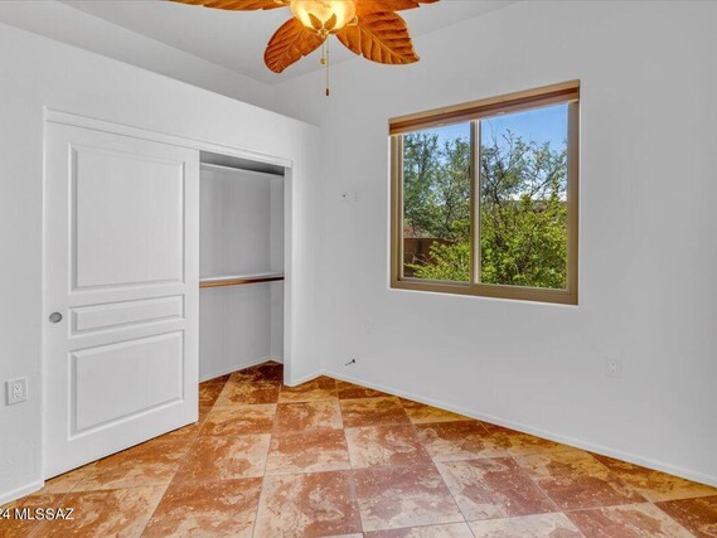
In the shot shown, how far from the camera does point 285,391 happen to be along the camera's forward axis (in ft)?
11.4

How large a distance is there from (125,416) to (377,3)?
102 inches

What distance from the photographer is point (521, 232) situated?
2820 mm

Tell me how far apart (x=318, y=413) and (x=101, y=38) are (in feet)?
10.3

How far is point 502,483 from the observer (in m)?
2.14

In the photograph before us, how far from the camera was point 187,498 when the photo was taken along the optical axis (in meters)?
2.03

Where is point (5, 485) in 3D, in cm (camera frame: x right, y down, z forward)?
(-169, 104, 201)

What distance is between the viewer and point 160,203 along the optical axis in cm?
265

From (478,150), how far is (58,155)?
260 centimetres

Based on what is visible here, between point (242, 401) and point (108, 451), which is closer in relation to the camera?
point (108, 451)

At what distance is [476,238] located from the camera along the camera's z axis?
3.02 metres

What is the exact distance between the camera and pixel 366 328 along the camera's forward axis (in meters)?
3.55

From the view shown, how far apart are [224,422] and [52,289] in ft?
4.48

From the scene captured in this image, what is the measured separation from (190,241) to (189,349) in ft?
2.46

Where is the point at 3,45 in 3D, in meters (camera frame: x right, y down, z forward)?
(-1.67, -1.05, 1.96)

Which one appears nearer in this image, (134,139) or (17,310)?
(17,310)

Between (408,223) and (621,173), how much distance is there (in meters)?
1.57

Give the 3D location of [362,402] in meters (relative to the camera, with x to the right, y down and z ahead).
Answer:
(0.03, 1.05, 3.23)

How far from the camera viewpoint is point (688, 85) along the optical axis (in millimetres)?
2097

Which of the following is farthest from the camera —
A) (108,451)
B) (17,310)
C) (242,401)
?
(242,401)

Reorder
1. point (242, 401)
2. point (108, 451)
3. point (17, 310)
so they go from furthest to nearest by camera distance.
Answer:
point (242, 401) > point (108, 451) > point (17, 310)

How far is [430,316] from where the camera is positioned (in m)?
3.16

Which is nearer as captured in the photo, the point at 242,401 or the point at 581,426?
the point at 581,426
